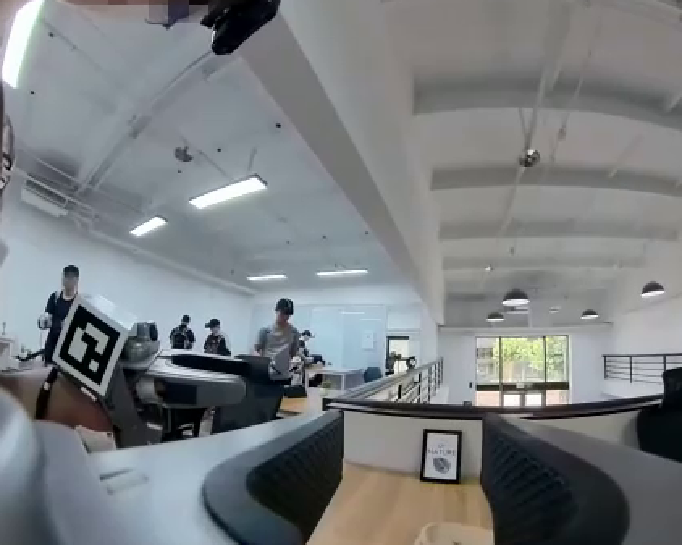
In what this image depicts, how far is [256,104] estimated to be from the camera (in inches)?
101.29

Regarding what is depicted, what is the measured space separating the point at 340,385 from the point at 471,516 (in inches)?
190.45

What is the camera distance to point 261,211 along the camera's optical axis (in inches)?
192.76

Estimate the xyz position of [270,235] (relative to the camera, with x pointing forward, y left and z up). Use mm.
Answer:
(5918, 1659, 874)

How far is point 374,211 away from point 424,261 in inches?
65.61

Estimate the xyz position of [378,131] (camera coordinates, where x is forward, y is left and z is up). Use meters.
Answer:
(1.448, -0.201, 0.890)

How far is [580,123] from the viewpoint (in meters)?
1.76

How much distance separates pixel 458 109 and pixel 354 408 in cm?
263.4

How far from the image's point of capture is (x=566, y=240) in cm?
383.3

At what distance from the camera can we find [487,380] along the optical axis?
5639 mm

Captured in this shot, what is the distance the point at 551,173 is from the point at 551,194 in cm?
54.9

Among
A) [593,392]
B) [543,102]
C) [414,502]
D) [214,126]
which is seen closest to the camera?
[414,502]

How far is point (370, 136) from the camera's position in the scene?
1314 millimetres

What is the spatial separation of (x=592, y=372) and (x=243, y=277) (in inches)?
402.89

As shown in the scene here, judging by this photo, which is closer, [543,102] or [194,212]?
[543,102]

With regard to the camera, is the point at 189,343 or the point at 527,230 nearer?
the point at 527,230

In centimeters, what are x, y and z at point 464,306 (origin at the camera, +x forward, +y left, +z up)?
(649.6, -360.6, -97.0)

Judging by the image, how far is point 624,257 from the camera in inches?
139.49

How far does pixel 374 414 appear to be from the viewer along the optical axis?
0.92 metres

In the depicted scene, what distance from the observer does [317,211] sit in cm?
473.5

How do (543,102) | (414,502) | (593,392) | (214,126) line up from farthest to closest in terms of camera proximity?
(593,392)
(214,126)
(543,102)
(414,502)

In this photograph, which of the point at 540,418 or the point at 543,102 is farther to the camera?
the point at 543,102

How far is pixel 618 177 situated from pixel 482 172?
225.1 centimetres
